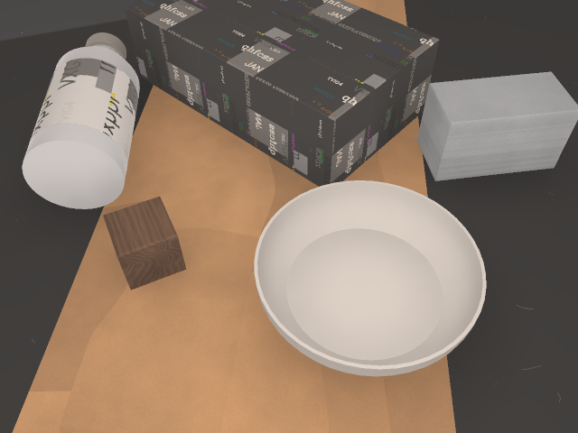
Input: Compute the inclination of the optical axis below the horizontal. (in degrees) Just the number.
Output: 49
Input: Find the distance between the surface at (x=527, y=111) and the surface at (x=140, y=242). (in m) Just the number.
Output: 0.242
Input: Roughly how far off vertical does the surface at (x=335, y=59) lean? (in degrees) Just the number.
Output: 90
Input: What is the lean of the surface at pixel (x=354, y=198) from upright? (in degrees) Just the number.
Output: 24
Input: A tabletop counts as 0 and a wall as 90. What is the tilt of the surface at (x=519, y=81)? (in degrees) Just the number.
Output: 0
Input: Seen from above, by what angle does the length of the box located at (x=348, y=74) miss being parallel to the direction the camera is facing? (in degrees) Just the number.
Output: 48
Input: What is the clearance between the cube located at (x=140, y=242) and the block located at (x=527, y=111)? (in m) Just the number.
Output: 0.173
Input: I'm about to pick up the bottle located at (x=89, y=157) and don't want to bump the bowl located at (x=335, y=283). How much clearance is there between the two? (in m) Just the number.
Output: 0.098
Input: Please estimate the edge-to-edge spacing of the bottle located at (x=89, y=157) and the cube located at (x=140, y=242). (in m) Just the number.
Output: 0.030
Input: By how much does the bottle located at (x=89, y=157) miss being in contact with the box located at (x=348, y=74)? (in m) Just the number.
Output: 0.007
